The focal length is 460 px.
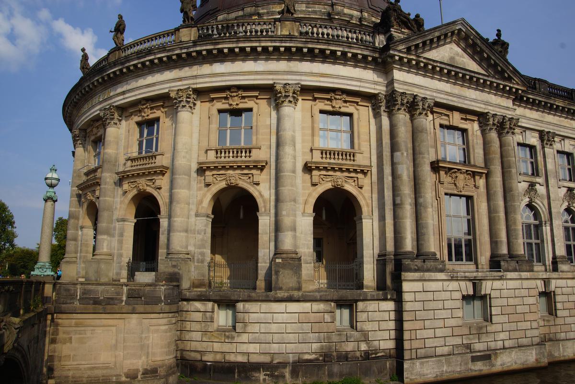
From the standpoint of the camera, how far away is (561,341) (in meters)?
25.3

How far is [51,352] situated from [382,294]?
42.7 feet

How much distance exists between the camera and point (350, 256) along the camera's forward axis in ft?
82.8

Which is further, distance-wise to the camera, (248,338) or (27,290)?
(248,338)

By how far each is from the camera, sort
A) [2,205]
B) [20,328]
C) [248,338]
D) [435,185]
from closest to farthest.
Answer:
[20,328]
[248,338]
[435,185]
[2,205]

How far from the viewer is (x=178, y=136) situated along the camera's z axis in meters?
21.4

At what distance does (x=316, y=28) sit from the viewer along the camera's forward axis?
2205 cm

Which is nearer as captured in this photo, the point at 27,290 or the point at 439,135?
the point at 27,290

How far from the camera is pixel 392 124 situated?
2203 centimetres

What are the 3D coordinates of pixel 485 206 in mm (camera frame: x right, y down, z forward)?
(10574, 780, 24500)

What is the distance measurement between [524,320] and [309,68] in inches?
644

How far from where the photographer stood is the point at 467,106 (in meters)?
24.3

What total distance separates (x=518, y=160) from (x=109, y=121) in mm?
23499

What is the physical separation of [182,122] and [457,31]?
48.8 ft

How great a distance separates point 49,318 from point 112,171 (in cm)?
936

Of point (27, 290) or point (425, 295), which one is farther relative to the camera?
point (425, 295)

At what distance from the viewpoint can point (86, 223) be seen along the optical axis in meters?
26.7

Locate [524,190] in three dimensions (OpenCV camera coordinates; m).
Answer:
(14.17, -0.10, 27.39)

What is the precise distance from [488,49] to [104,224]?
869 inches

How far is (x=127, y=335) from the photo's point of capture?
1694 centimetres

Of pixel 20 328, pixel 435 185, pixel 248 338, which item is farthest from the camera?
pixel 435 185

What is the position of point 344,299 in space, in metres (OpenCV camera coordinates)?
(2.40, 4.50, 19.28)

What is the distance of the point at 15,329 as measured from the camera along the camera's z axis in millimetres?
11094
